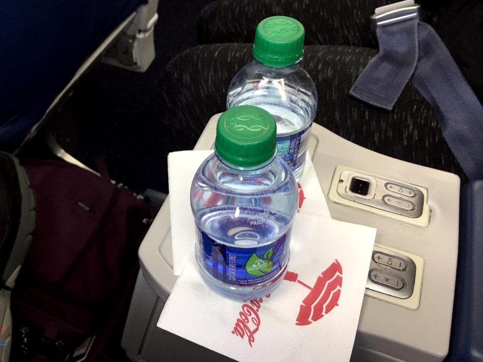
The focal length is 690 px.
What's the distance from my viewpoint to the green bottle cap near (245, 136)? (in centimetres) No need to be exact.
37 centimeters
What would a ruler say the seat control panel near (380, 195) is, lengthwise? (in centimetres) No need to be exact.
7 centimeters
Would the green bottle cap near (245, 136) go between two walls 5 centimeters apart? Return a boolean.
true
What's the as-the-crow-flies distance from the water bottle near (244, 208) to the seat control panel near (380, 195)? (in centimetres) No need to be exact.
10 centimeters
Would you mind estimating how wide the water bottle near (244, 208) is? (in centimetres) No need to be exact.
7 centimeters
